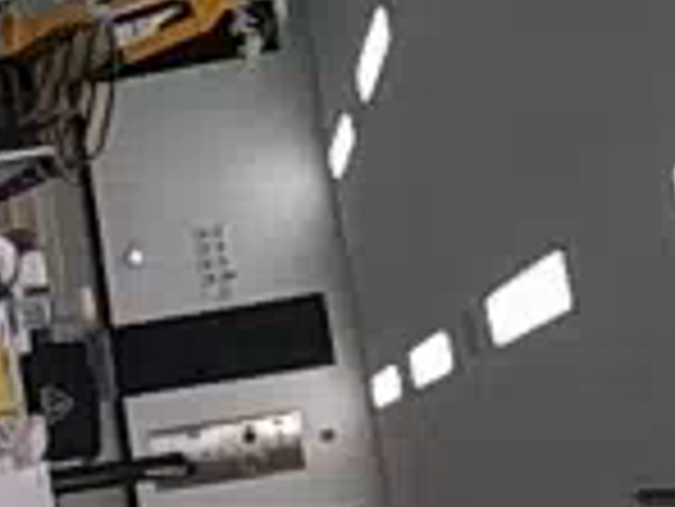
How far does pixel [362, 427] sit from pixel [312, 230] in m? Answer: 1.56 m
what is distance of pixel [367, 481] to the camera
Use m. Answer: 7.68 m
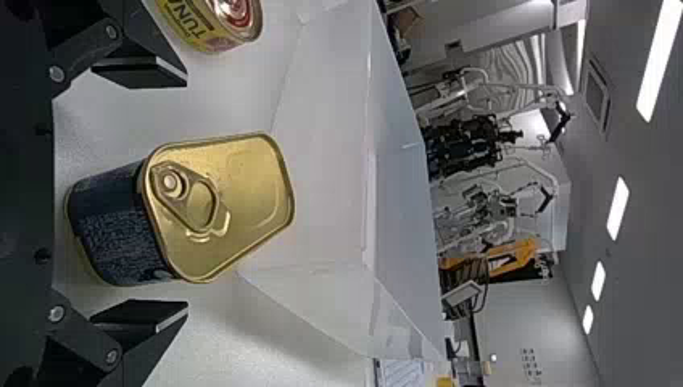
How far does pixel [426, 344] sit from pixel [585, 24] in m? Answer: 5.32 m
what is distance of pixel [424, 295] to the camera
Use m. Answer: 0.43 m
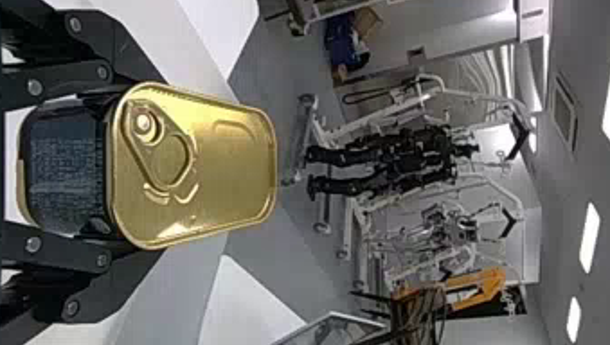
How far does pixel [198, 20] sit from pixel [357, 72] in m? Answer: 4.63 m
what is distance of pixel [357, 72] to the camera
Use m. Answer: 5.02 m
